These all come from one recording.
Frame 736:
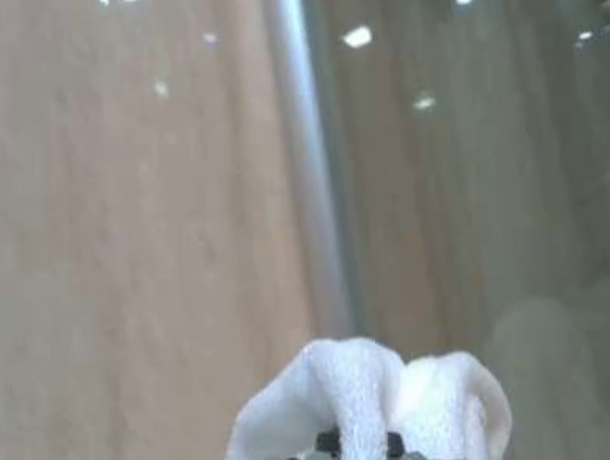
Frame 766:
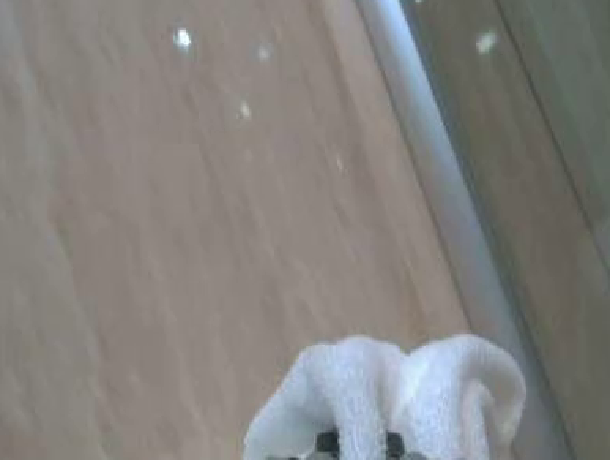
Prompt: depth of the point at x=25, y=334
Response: 217 millimetres

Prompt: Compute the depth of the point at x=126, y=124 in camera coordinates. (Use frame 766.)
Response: 285 millimetres

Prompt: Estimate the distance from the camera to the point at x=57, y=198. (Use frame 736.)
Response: 307 millimetres

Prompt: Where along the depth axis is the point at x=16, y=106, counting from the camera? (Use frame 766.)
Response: 249 millimetres

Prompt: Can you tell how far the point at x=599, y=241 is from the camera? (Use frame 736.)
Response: 430 millimetres

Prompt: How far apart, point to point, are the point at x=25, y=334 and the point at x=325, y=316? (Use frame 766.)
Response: 174 millimetres

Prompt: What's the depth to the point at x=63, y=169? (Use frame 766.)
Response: 253 millimetres

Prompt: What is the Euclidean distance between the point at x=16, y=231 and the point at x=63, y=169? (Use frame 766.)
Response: 34 millimetres

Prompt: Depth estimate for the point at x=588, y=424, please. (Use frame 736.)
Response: 421 millimetres

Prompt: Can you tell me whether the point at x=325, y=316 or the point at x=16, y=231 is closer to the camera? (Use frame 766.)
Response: The point at x=16, y=231

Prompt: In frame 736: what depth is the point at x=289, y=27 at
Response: 560 millimetres

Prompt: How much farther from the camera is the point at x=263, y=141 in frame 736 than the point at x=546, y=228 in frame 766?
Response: 66 millimetres

